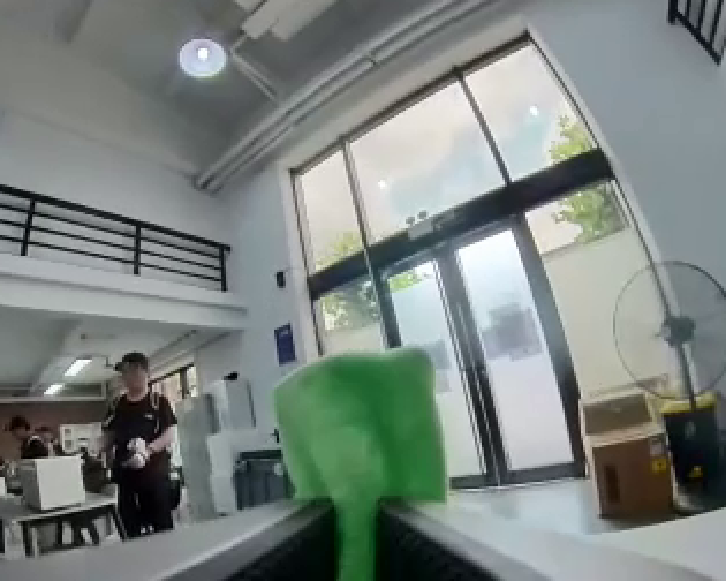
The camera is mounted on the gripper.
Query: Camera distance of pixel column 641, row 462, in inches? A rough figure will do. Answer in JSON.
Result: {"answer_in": 64}
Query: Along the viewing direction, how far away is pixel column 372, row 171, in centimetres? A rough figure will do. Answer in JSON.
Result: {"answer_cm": 415}
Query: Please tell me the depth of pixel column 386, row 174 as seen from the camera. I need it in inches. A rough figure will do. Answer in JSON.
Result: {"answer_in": 159}
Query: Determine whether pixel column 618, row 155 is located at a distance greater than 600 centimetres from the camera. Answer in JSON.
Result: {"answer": false}
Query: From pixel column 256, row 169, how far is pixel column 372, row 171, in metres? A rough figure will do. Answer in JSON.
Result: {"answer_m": 1.86}
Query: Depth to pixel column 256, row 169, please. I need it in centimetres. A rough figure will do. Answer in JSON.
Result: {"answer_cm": 491}
